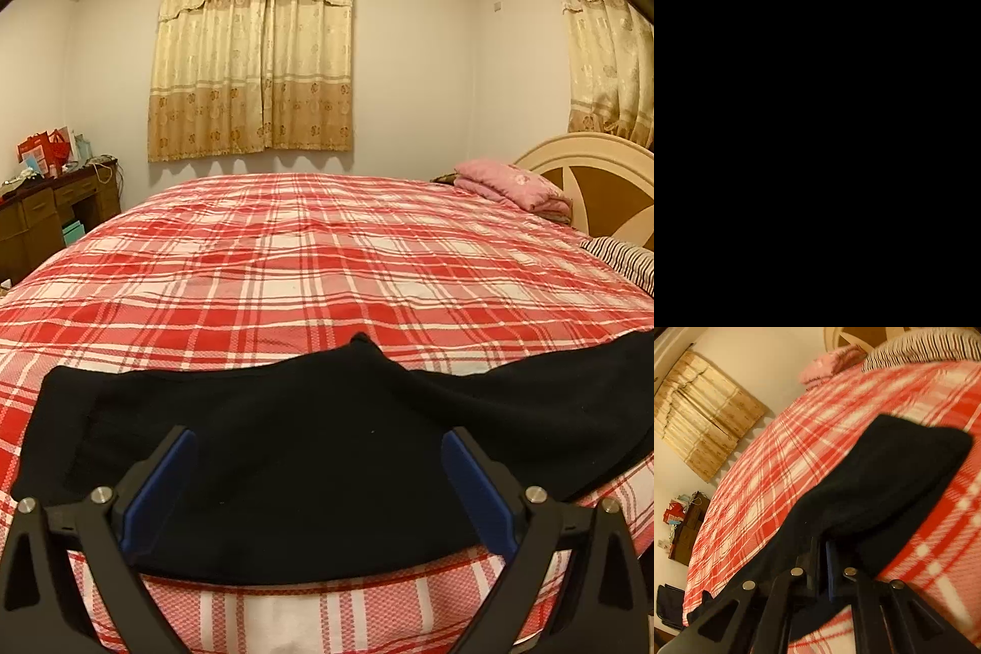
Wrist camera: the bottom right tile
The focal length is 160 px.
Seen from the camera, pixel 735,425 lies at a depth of 184.3 cm.
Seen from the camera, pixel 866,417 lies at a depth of 26.6 cm.
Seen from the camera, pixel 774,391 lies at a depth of 179.0 cm.
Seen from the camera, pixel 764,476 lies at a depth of 45.5 cm.
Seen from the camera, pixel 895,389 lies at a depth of 25.3 cm.
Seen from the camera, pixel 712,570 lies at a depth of 36.6 cm.
